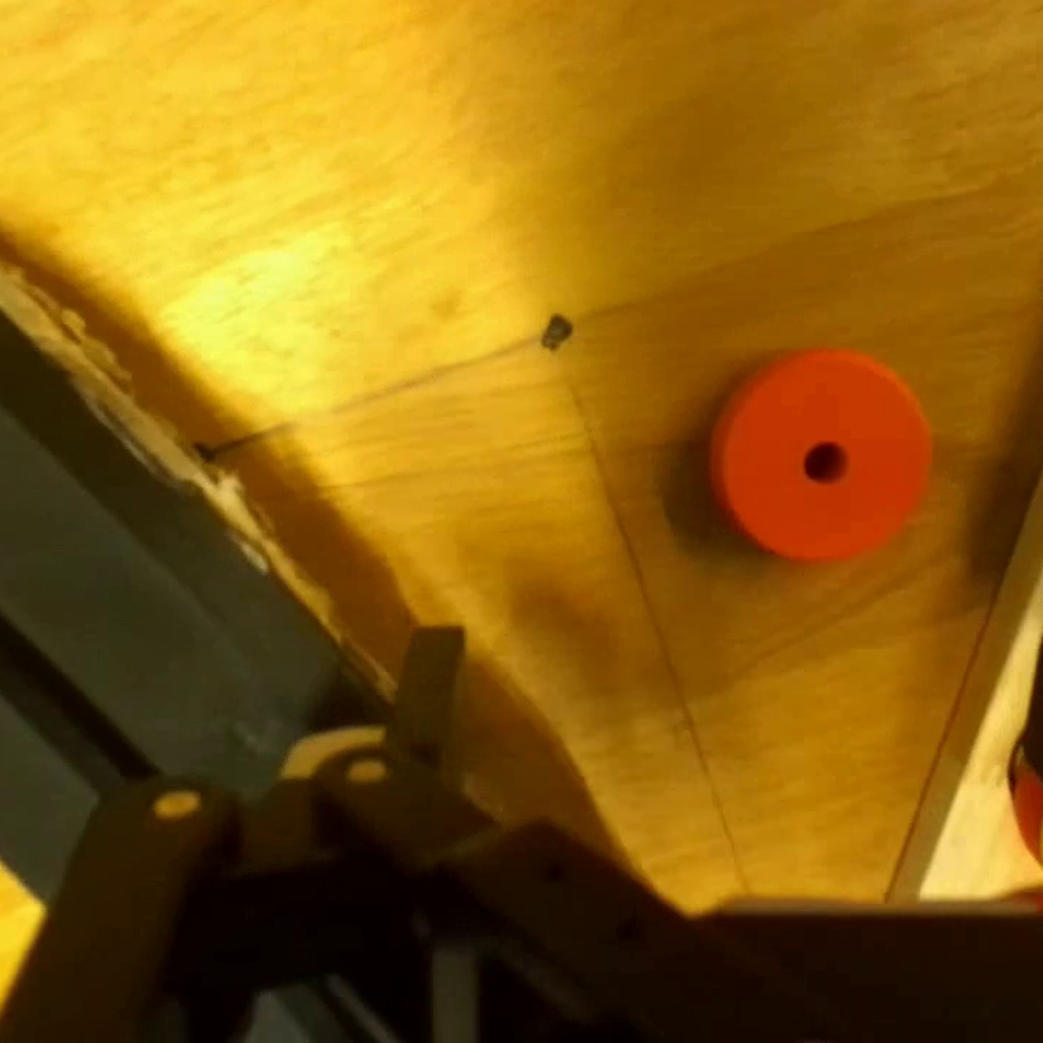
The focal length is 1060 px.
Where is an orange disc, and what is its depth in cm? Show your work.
Position in the image: (822, 451)
Endpoints: (711, 455), (930, 455)
Size in the image = 930 − 711 = 219 px
True size ≈ 3.6 cm
Depth = focal length × true size ÷ size in the image = 1060 × 3.6 ÷ 219 = 17.4 cm
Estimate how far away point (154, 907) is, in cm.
9.2
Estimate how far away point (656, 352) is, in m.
0.185
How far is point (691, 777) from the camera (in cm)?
20.9
